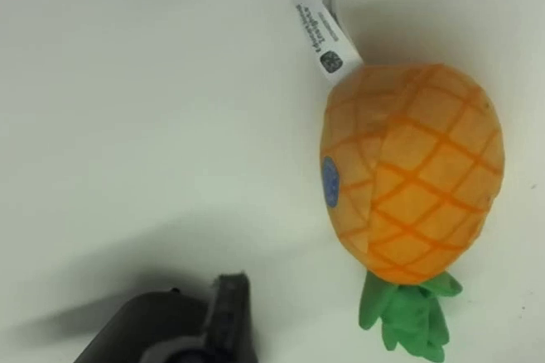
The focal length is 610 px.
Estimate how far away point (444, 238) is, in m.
0.255
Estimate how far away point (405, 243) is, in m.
0.250
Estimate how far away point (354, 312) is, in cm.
38.2
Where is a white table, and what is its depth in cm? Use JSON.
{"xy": [5, 140], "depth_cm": 38.5}
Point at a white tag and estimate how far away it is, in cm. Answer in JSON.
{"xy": [329, 32], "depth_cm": 26.9}
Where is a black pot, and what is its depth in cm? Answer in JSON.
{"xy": [147, 329], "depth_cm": 35.3}
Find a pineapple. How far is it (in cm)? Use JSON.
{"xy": [412, 176], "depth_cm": 23.6}
